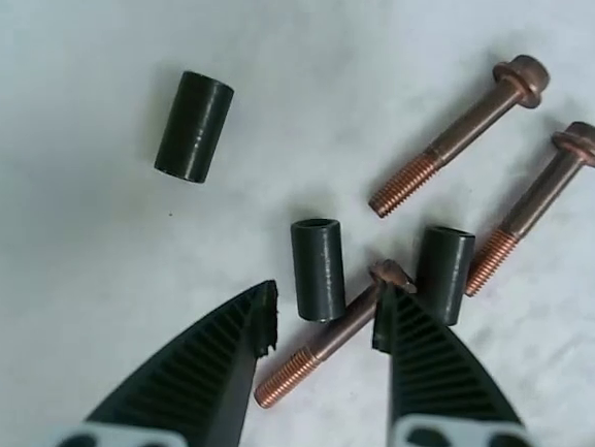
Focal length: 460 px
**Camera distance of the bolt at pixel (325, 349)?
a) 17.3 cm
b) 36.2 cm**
a)

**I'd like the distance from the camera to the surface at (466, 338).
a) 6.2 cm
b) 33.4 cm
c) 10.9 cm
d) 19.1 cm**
d)

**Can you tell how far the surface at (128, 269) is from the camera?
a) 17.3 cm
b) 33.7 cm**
a)

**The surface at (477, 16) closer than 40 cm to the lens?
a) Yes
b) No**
a)

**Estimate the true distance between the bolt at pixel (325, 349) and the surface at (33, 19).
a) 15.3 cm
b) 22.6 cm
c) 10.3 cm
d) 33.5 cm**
a)

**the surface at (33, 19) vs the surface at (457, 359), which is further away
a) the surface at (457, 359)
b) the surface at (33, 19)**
b)

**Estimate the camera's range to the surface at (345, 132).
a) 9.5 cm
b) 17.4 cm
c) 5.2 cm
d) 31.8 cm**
b)

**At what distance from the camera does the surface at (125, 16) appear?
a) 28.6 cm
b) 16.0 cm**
b)

